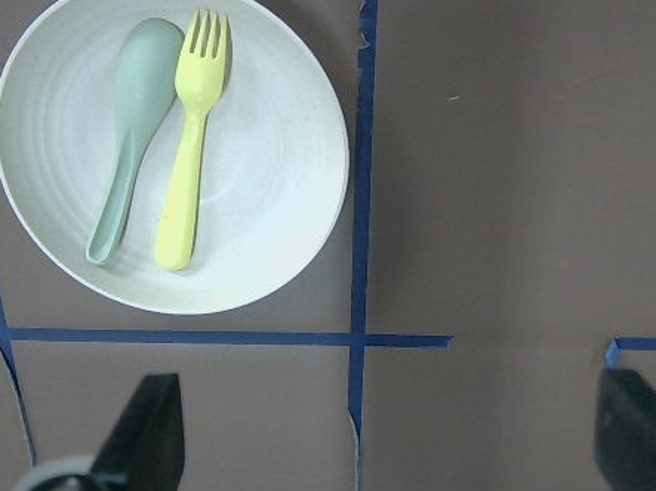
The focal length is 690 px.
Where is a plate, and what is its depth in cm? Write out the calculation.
Location: (274, 176)
Edge pixels: (41, 14), (299, 272)
Apparent span = √((299 − 41)² + (272 − 14)²) = 365 px
True span ≈ 19.6 cm
Distance = focal length × true span ÷ apparent span = 690 × 19.6 ÷ 365 = 37.1 cm
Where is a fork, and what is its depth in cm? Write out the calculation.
Location: (202, 65)
Edge pixels: (168, 267), (211, 11)
Apparent span = √((211 − 168)² + (267 − 11)²) = 260 px
True span ≈ 15.4 cm
Distance = focal length × true span ÷ apparent span = 690 × 15.4 ÷ 260 = 40.9 cm
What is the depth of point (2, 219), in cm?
43.0
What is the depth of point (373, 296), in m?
0.447
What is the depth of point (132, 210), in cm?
42.0
